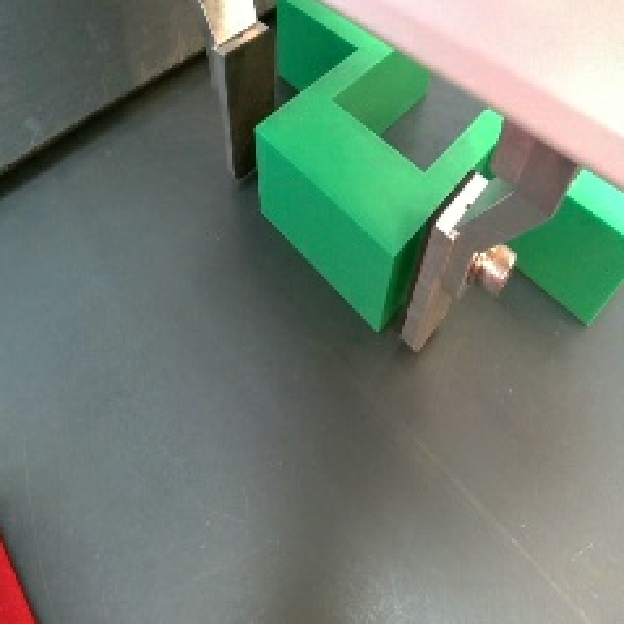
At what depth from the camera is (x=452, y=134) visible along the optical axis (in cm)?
18.8

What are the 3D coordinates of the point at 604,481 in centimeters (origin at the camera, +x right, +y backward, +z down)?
(8.5, -12.0, 3.7)

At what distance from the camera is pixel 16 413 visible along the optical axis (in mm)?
122

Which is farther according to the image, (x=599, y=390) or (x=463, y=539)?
(x=599, y=390)

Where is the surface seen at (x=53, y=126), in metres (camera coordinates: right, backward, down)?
(-0.108, -0.166, -0.058)

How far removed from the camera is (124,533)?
0.11m

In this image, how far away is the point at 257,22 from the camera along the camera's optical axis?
0.498ft

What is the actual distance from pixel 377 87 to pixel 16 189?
15.2 cm

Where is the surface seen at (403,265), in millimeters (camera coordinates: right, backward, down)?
(27, -124, -11)

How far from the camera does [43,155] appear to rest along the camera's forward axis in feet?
0.57

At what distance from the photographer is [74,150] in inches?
6.96

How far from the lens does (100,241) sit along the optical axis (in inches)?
6.05

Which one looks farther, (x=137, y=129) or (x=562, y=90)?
(x=137, y=129)

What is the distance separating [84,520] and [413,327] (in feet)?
0.34

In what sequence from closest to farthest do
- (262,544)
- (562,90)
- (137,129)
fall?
(562,90), (262,544), (137,129)

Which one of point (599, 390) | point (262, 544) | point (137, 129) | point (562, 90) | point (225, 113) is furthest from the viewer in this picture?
point (137, 129)

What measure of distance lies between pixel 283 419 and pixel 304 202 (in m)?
0.05

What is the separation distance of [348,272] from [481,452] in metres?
0.06

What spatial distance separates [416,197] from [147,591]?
0.11 m

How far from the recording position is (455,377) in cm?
13.4

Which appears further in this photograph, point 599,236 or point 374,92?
point 374,92

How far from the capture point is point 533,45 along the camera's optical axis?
63mm

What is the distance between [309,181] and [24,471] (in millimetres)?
106
